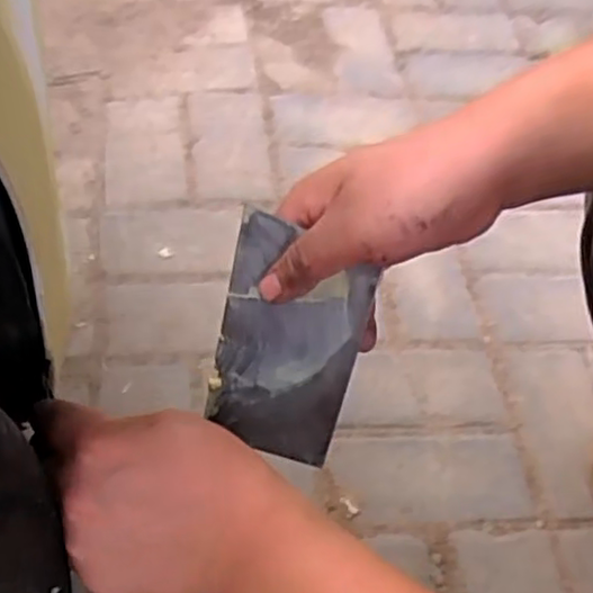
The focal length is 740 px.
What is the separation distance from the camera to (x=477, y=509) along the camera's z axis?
68.7 cm

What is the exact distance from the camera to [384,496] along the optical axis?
26.52 inches

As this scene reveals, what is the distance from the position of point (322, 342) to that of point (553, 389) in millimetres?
472

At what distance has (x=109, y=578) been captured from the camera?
0.313 m

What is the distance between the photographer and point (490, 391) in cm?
77.7

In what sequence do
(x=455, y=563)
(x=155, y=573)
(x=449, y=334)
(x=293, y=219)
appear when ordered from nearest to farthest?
(x=155, y=573) < (x=293, y=219) < (x=455, y=563) < (x=449, y=334)

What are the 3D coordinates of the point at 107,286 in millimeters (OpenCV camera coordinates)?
(-203, -10, 779)

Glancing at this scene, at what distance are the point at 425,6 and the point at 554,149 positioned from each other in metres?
0.909

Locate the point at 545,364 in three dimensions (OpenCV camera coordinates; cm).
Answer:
(26.3, 7.5, 80.7)

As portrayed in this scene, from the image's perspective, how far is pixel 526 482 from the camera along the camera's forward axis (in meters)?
0.716

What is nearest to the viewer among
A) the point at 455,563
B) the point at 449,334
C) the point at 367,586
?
the point at 367,586

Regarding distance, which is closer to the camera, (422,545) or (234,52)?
(422,545)

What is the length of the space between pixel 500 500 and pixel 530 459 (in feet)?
0.198

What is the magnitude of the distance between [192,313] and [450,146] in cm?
46.7

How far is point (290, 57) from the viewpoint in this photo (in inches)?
41.75

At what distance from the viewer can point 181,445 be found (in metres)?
0.320

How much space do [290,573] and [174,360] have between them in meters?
0.462

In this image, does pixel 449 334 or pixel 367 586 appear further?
pixel 449 334

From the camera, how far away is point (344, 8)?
1.143m

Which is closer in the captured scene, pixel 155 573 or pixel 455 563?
pixel 155 573

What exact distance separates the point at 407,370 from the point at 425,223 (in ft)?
1.452

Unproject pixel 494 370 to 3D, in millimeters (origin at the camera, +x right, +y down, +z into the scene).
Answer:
(206, 81, 790)

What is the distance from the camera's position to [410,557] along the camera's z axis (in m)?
0.642
